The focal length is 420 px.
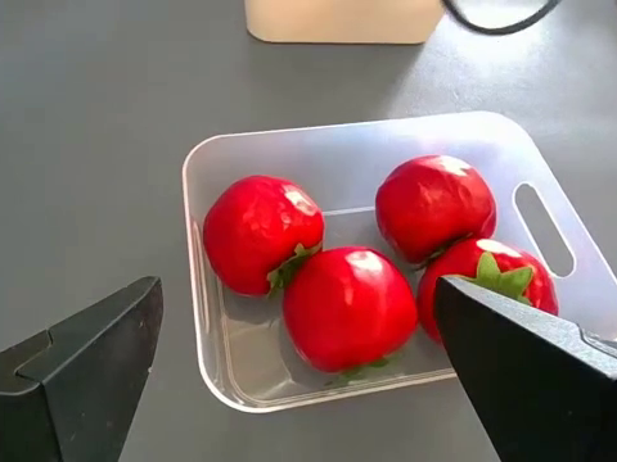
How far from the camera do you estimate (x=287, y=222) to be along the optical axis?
21.8 cm

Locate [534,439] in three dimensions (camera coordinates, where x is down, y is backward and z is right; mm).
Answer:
(37, -78, 40)

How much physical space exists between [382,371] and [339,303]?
76mm

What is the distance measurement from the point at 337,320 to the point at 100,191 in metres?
0.198

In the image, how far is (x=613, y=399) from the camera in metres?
0.063

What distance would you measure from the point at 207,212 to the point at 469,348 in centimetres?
17.9

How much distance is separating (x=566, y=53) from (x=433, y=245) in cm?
32.5

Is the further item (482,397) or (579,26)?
(579,26)

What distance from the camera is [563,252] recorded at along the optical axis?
316 millimetres

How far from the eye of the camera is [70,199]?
0.281m

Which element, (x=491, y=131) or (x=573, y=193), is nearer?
(x=491, y=131)

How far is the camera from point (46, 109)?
0.318 m

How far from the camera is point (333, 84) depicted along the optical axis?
0.368 meters

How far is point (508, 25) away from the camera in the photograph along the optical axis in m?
0.451

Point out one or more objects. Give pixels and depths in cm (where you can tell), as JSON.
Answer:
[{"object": "red fruits", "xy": [261, 231], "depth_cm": 21.5}, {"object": "clear basket", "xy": [348, 131]}]

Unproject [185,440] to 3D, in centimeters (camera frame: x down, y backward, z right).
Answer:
(11.4, -21.9, -6.6)

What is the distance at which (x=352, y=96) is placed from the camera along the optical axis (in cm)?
36.5

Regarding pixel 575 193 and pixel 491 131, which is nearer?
pixel 491 131
